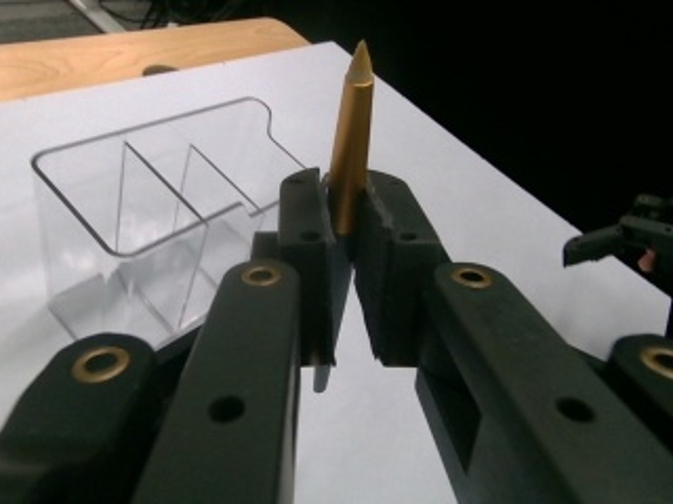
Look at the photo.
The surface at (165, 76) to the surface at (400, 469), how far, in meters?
approximately 0.378 meters
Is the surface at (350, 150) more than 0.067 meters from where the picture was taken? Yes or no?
yes
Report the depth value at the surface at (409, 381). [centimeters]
approximately 30.2 centimeters
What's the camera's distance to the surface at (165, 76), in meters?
approximately 0.413 meters
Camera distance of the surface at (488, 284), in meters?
approximately 0.079 meters
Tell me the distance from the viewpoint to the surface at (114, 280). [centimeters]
approximately 16.7 centimeters
